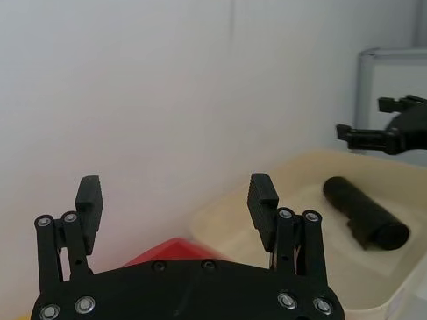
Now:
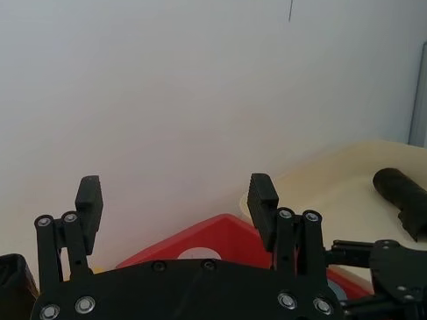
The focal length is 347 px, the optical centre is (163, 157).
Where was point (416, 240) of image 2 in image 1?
[364, 248]
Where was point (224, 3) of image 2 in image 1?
[164, 18]
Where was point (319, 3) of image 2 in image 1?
[261, 17]
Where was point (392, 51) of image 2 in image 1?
[332, 62]
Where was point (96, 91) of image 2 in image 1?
[28, 116]
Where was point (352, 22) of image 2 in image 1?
[293, 35]
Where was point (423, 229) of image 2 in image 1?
[371, 237]
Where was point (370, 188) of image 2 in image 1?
[320, 196]
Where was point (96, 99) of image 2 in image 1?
[29, 125]
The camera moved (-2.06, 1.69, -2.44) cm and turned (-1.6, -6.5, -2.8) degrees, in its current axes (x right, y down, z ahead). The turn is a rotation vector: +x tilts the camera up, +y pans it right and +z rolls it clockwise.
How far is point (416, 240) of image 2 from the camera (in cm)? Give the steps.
Same point in image 1: (364, 248)
Lens distortion: small
Corrected for the turn = (364, 248) rotated by (1.6, 6.5, 2.8) degrees = (414, 256)
Shift in y = 256 - 240 = 16 px
Pixels from centre = 256 - 157 = 99 px
Depth = (focal length * move down - pixels from centre * move ahead) / shift = (347 * 1.69 - 99 * (-2.44)) / 16 = (586.43 - (-241.56)) / 16 = 827.99 / 16 = 51.7 cm
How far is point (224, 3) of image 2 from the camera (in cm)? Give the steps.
Same point in image 1: (164, 18)
Lens distortion: small
Corrected for the turn = (164, 18) rotated by (1.6, 6.5, 2.8) degrees = (211, 7)
Shift in x = 211 - 224 = -13 px
Pixels from centre = 211 - 163 = 48 px
Depth = (focal length * move right - pixels from centre * move ahead) / shift = (347 * (-2.06) - 48 * (-2.44)) / (-13) = (-714.82 - (-117.12)) / (-13) = -597.7 / (-13) = 46.0 cm
